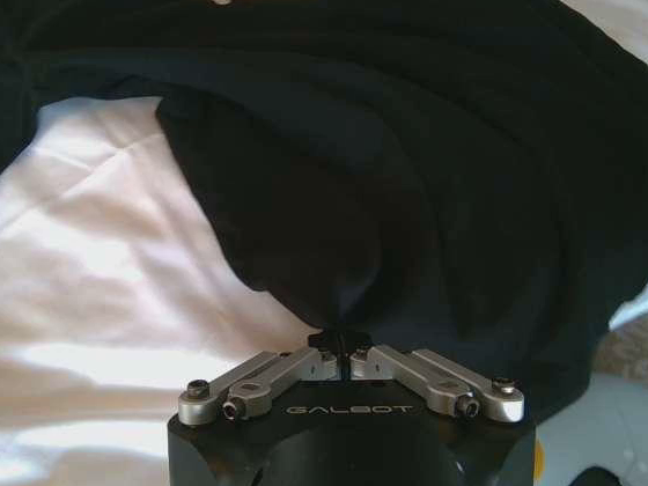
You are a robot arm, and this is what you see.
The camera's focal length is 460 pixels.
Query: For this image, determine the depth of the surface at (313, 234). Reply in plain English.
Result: The surface at (313, 234) sits 29.2 cm from the camera.
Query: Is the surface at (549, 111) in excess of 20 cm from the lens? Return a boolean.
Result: true
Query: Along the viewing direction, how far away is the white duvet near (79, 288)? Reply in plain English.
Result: Seen from the camera, the white duvet near (79, 288) lies at a depth of 26.0 cm.
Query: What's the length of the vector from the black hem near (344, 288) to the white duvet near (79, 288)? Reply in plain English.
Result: Measured in 3D, the distance from the black hem near (344, 288) to the white duvet near (79, 288) is 15.5 cm.
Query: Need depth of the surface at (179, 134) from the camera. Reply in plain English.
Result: Relative to the camera, the surface at (179, 134) sits at a depth of 30.8 cm.
